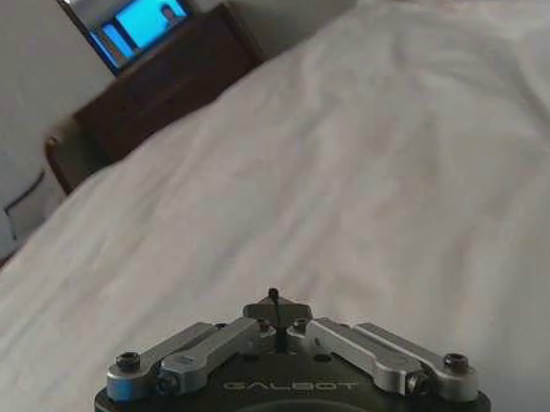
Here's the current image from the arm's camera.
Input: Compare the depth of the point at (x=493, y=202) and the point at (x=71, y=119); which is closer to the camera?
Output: point at (x=493, y=202)
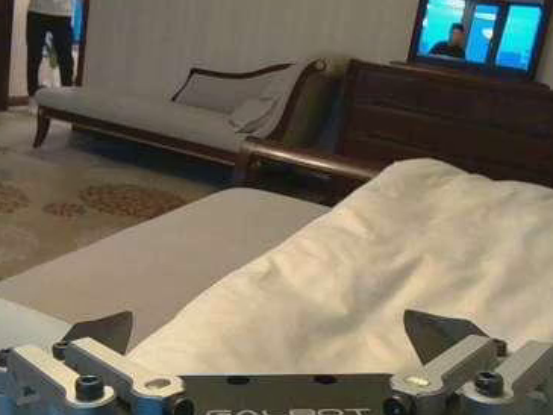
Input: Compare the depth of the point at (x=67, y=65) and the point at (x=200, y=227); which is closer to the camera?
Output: point at (x=200, y=227)
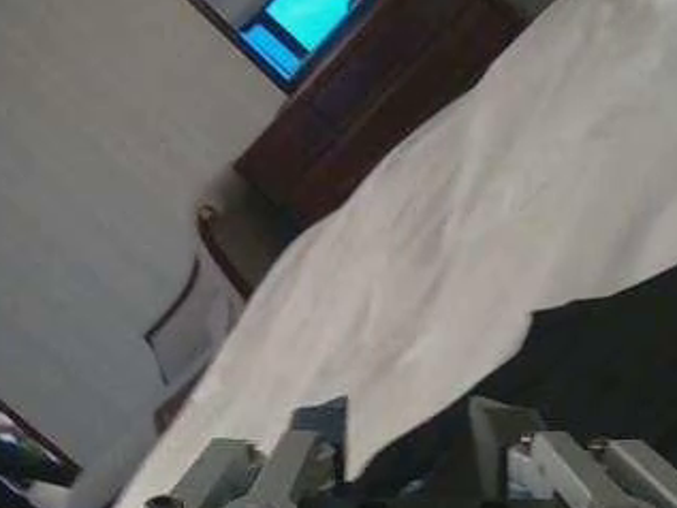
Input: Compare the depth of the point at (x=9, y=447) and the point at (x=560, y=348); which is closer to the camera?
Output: point at (x=560, y=348)
